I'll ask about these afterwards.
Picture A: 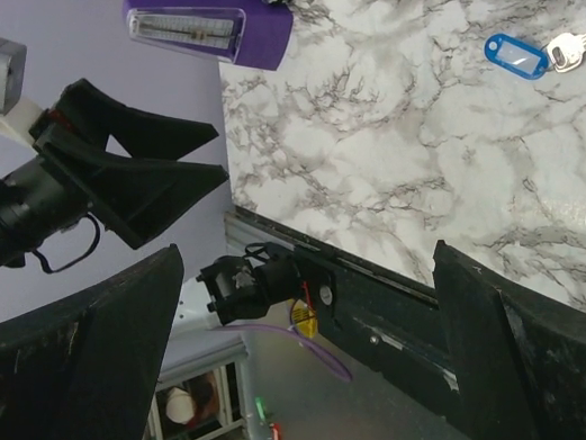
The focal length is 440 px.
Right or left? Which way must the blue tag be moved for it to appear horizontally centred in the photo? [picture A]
left
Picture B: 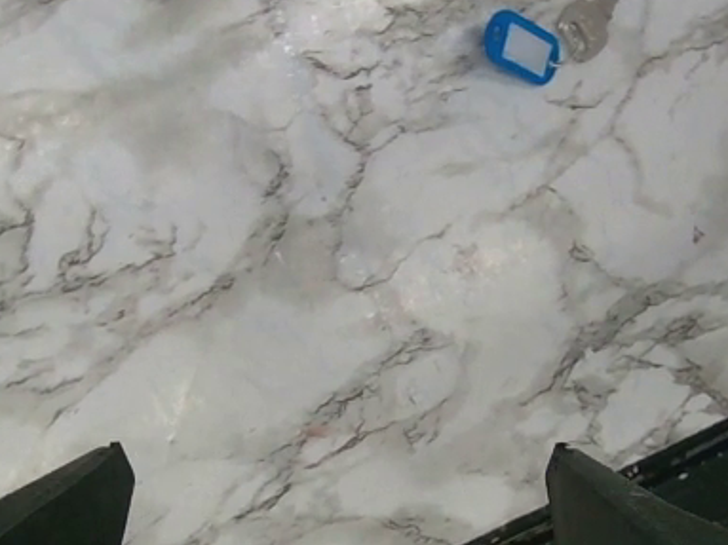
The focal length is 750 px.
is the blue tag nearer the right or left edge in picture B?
right
